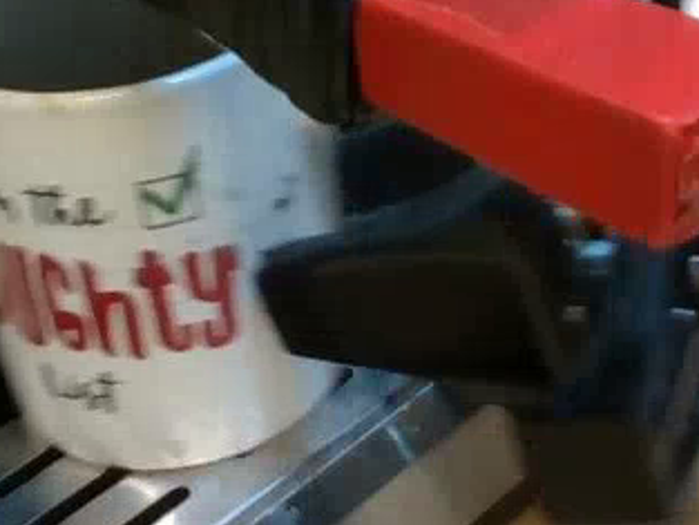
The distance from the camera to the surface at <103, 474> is 29.2 cm.
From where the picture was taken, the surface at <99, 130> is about 24.7 cm away.
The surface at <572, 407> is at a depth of 18.7 cm.
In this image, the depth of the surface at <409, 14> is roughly 15.4 cm.
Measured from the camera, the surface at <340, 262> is 24.9 cm away.
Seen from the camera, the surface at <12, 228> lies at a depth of 26.1 cm.
